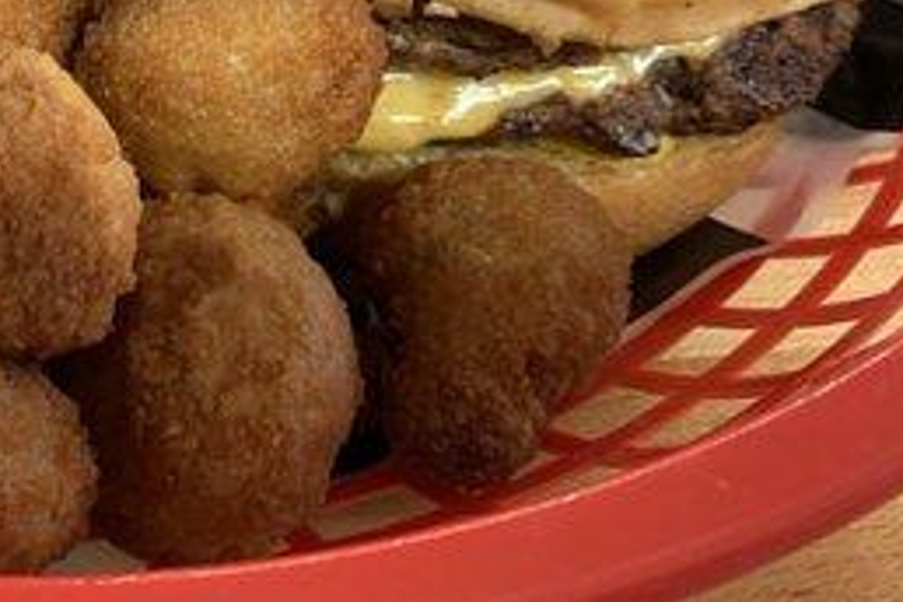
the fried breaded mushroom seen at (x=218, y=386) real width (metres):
0.034
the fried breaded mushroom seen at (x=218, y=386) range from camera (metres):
0.330
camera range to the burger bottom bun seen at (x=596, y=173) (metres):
0.380
